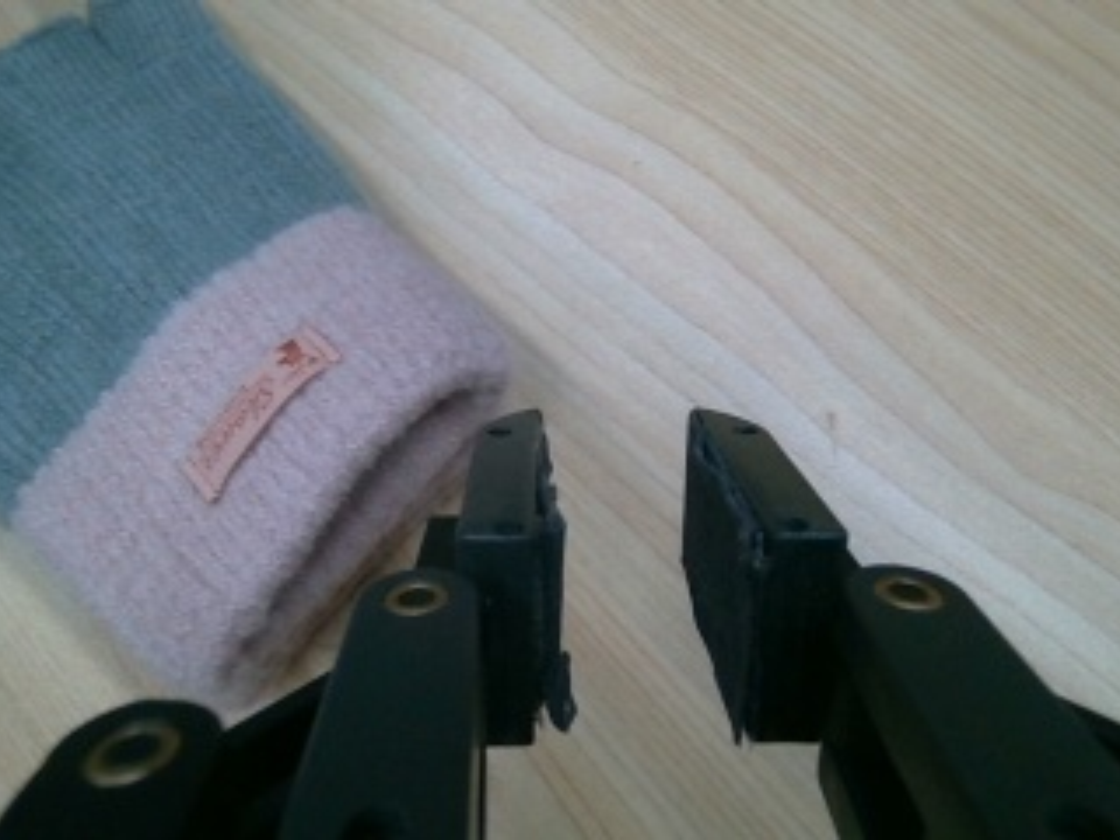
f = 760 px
(1) Which way should the wrist camera pan, left or right, to push the pink cuff out of the image soonest?
Solution: Right
(2) Suppose the pink cuff moved straight down the image without any sideways drift. Would it end up in the right half of the frame?
Solution: No
